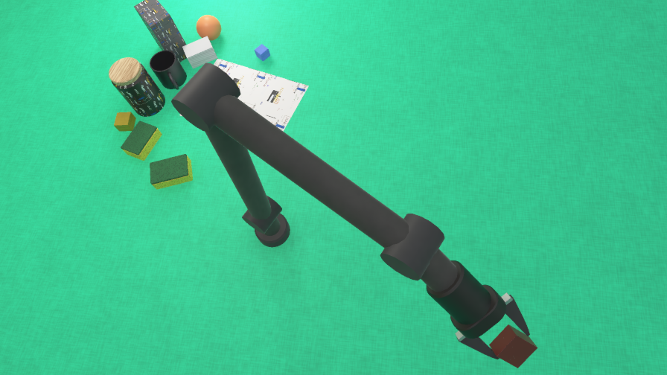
Q: Not the pixel distance, the real one: how far is the cube at (262, 52) from the mug at (171, 74)? Measure in meters. Digits only.
A: 0.25
Q: What is the distance between the camera and the sponge at (141, 140)? Measure in meters. Digits only.
A: 1.25
Q: Work out how far the cube at (262, 52) is from the camera's viewpoint. Measure in meters. Digits only.
A: 1.35
Q: Pixel (152, 368) and pixel (209, 32): how much farther off is the second one? Measure in meters. Digits only.
A: 0.35
Q: What distance separates the sponge at (141, 140) from pixel (516, 39)? Measure in meters. Digits only.
A: 1.03
Q: Any idea how far pixel (152, 368) is from the box at (161, 27)? Measure in meters. Digits only.
A: 0.86
Q: Judging from the image, how far is pixel (173, 42) from pixel (209, 32)? Measure in meters. Digits only.
A: 0.10
Q: Looking at this photo, what's the depth of the box at (161, 27)? Measure in meters. Digits only.
A: 1.29
